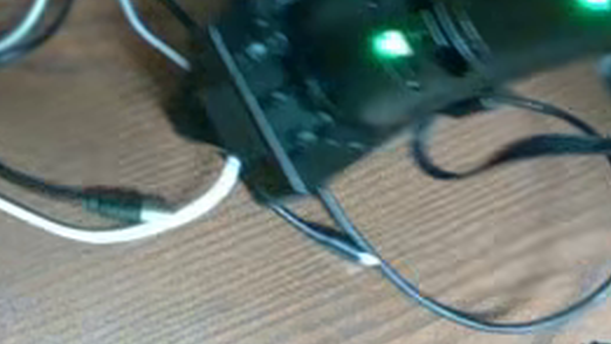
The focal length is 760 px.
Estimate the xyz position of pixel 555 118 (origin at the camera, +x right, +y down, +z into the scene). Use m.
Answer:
(0.131, -0.029, 0.424)

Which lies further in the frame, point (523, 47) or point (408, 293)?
point (408, 293)

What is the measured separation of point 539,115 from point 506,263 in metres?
0.084

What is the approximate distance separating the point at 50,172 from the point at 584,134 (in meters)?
0.281

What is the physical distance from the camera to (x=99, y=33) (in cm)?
33.4

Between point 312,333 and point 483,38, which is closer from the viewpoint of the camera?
point 483,38

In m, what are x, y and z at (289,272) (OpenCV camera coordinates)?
(-0.009, 0.045, 0.346)

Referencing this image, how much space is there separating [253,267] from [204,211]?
3.3 centimetres

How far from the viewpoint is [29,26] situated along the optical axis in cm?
32.1

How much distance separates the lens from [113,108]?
329mm

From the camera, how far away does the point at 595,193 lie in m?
0.424

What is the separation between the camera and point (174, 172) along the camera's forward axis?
0.335 metres

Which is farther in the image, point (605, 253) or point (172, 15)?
point (605, 253)

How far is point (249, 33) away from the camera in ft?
0.778

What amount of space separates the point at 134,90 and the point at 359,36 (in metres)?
0.145

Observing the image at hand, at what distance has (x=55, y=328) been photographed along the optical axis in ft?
0.985

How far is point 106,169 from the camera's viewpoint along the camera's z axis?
12.69 inches
